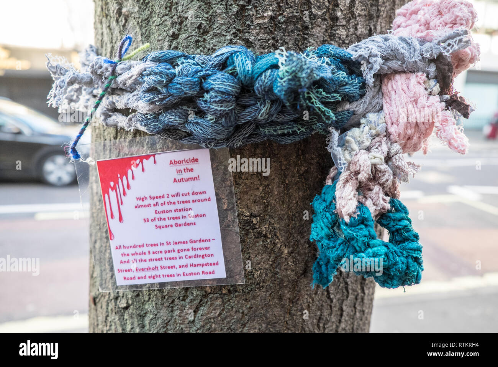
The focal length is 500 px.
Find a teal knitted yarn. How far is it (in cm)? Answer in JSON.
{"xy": [365, 243], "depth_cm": 45.0}
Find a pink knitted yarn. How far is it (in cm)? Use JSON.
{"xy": [418, 114], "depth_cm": 46.2}
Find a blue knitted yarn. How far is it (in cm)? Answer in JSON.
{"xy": [248, 94], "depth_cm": 44.8}
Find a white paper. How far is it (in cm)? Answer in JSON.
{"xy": [162, 217], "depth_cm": 52.3}
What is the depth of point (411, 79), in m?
0.467
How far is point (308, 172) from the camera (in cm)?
52.2
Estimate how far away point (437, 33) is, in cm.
46.8
